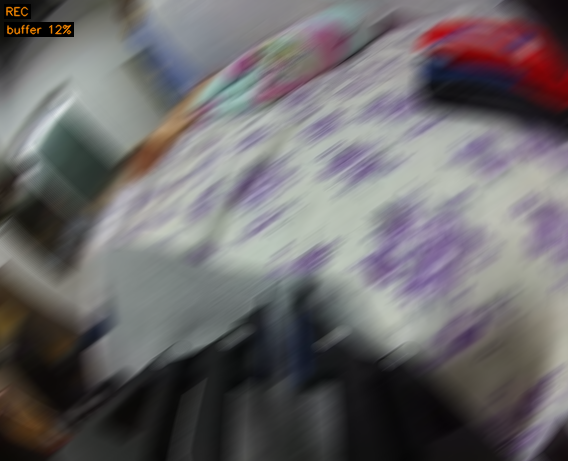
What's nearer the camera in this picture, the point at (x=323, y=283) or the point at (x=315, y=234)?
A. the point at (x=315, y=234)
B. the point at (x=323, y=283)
B
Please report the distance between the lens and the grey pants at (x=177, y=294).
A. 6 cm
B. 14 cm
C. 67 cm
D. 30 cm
B
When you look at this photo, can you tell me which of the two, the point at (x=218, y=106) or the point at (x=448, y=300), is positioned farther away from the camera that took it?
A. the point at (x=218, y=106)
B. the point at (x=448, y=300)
A
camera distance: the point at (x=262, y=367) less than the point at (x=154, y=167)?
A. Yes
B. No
A
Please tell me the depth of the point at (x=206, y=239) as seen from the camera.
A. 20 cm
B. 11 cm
A
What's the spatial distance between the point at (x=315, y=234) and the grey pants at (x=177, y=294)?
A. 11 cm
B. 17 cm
A
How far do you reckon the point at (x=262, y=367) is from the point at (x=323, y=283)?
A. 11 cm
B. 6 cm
B
